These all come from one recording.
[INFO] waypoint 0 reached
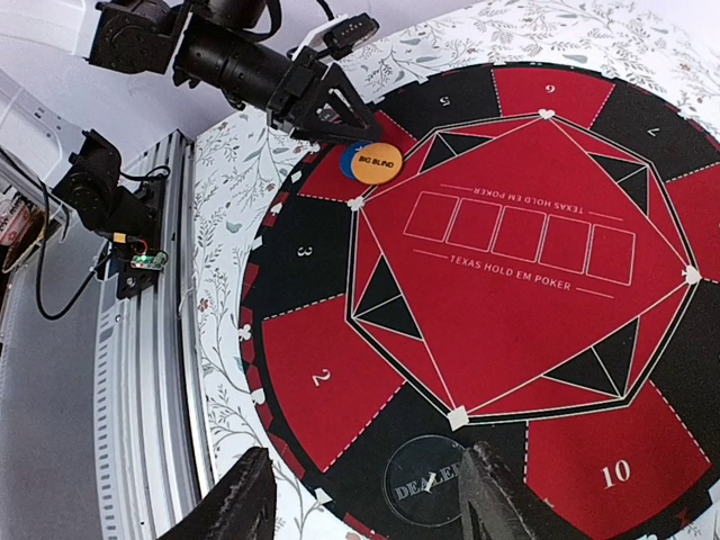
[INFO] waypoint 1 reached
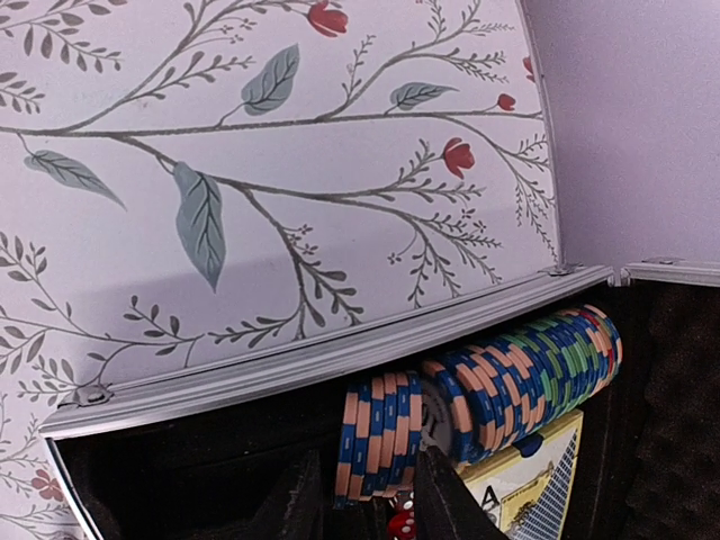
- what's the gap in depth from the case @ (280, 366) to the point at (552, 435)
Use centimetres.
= 3.0
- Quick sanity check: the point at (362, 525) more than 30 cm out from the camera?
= no
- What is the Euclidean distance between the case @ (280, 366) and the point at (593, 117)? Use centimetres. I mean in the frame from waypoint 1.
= 22.9
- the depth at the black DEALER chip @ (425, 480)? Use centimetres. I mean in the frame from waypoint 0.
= 21.4
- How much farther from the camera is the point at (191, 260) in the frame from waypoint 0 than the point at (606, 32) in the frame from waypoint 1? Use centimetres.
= 22.3
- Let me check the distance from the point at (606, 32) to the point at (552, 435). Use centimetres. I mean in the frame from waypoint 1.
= 22.7
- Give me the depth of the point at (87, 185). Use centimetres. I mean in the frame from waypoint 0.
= 33.3
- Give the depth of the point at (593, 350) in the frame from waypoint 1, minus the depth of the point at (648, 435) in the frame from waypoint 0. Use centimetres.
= -5.8
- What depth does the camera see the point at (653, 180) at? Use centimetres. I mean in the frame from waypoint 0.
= 25.3
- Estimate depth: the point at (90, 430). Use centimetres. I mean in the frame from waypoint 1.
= 7.2
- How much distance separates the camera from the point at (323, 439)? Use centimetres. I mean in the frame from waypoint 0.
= 25.2
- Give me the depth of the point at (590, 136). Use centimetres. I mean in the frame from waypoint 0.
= 29.5
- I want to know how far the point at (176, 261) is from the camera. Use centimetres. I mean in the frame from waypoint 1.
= 10.9
